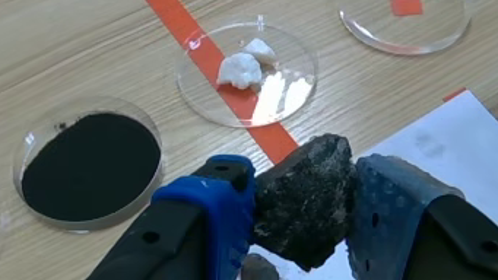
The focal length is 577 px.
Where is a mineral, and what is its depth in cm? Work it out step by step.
Position in the image: (305, 192)
Endpoints: (256, 197), (352, 204)
Size in pixels = sqrt((352 - 256)**2 + (204 - 197)**2) = 96 px
Real size ~ 2.4 cm
Depth = focal length * real size / size in pixels = 577 * 2.4 / 96 = 14.4 cm
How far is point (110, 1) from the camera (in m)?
0.410
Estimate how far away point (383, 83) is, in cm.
36.2
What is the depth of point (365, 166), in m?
0.135
